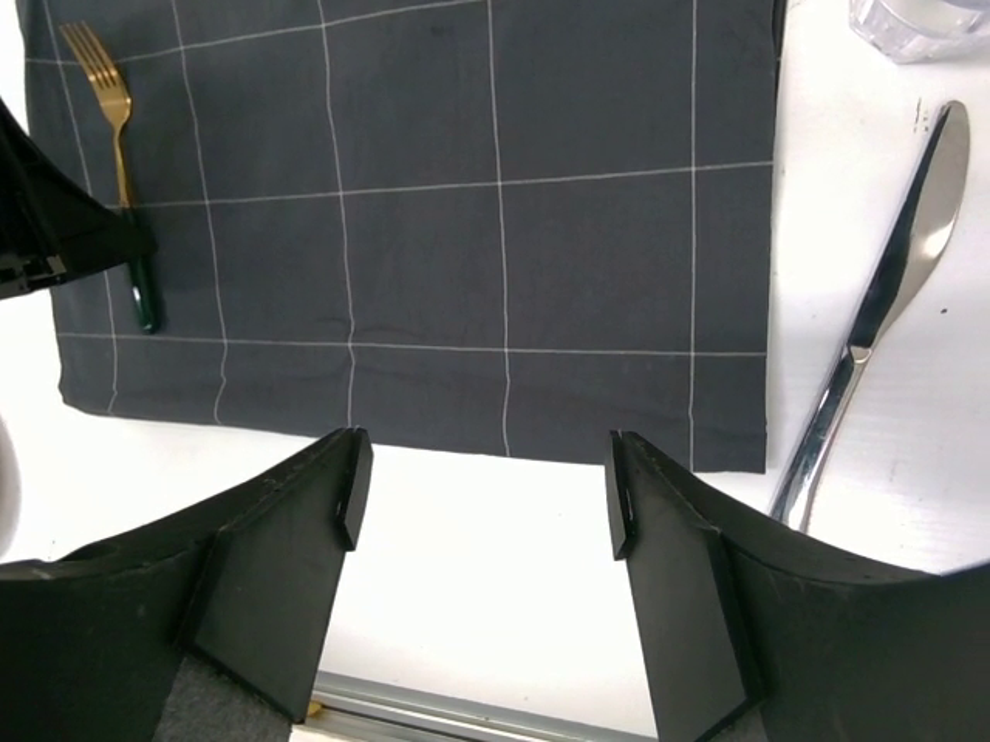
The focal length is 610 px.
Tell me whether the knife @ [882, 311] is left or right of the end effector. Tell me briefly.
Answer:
Right.
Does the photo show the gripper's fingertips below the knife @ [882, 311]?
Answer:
Yes.
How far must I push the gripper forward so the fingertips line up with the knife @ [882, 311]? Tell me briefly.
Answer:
That'd be 11.8 cm.
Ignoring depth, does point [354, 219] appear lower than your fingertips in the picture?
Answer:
No.
